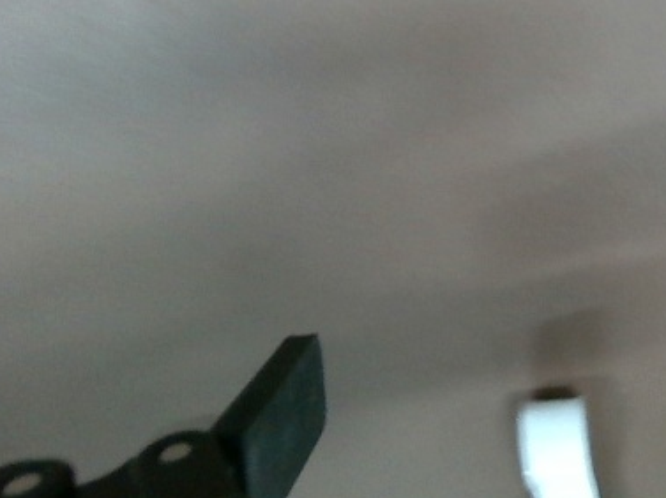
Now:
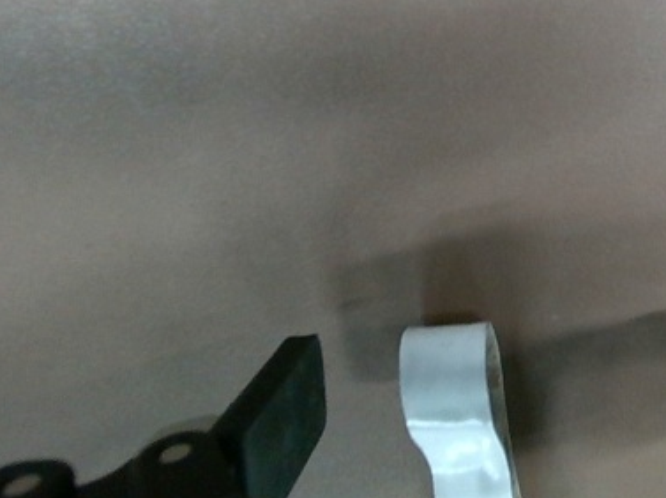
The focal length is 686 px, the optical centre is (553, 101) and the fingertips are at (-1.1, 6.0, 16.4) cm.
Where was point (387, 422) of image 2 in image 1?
[504, 476]
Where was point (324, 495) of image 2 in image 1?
out of view
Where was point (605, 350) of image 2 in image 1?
[665, 409]
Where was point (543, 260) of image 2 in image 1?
[618, 336]
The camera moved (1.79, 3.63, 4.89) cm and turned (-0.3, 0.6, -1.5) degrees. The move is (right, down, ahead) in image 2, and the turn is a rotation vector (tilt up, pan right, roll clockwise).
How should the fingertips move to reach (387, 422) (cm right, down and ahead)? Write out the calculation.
In image 1: (504, 476)
Lens distortion: small
Without the rotation = (504, 476) rotated by (0.3, -0.6, 1.5) degrees = (487, 470)
Disparity in x = 487 - 387 = 100 px
Pixels from centre = 487 - 553 = -66 px
Depth = (focal length * move right - pixels from centre * move ahead) / disparity = (686 * 1.79 - (-66) * 4.89) / 100 = (1227.94 - (-322.74)) / 100 = 1550.68 / 100 = 15.5 cm
Right of the camera = (x - centre x) * depth / focal length = (387 - 553) * 15.5 / 686 = -3.8 cm
Down from the camera = (y - centre y) * depth / focal length = (422 - 101) * 15.5 / 686 = 7.3 cm
From the fingertips = (right, down, depth) - fingertips = (-3.8, 7.3, 15.5) - (-1.1, 6.0, 16.4) = (-2.7, 1.3, -0.9) cm
Between the fingers? maybe
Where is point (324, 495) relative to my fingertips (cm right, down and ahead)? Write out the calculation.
In image 1: out of view, so can't triangulate
Estimated depth ≈ 16.4 cm
Right of the camera = (x - centre x) * depth / focal length = (324 - 553) * 16.4 / 686 = -5.5 cm
Down from the camera = (y - centre y) * depth / focal length = (495 - 101) * 16.4 / 686 = 9.4 cm
From the fingertips = (right, down, depth) - fingertips = (-5.5, 9.4, 16.4) - (-1.1, 6.0, 16.4) = (-4.4, 3.4, 0.0) cm
Between the fingers? no
